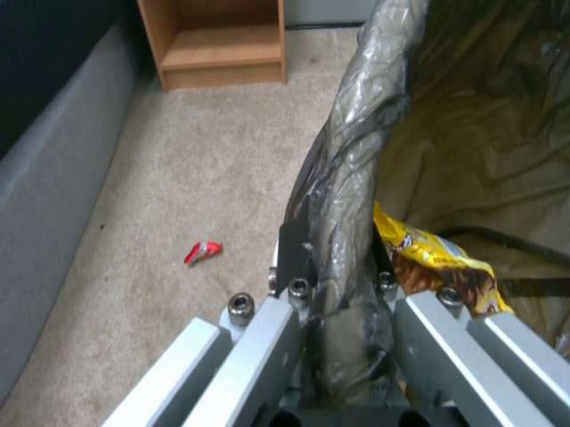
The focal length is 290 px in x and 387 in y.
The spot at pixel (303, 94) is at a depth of 89 centimetres.
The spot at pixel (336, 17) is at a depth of 111 centimetres.
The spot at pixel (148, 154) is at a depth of 76 centimetres.
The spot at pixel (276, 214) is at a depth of 64 centimetres.
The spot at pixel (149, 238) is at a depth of 62 centimetres.
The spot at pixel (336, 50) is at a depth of 103 centimetres.
